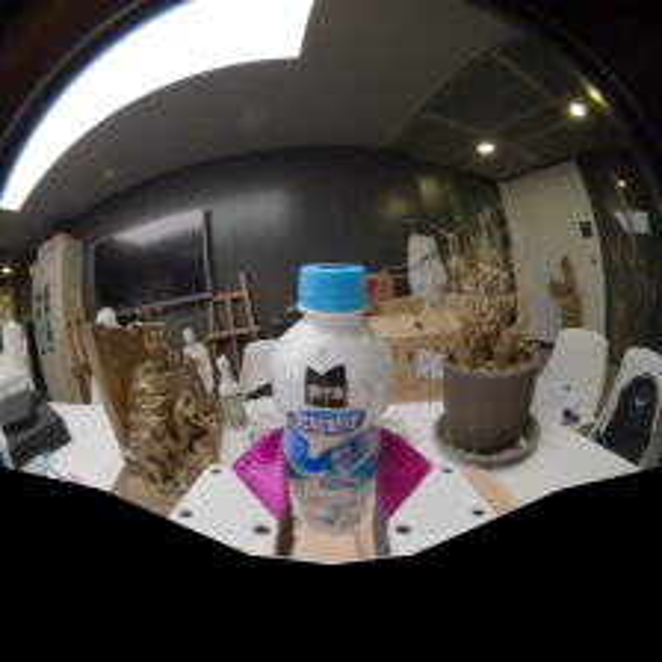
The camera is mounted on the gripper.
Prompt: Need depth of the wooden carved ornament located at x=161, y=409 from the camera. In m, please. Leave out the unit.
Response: 0.49

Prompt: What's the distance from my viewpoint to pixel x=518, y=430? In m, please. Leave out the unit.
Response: 0.40

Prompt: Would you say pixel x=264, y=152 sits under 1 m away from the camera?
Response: No

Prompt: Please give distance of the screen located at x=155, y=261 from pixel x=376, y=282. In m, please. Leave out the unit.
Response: 2.05

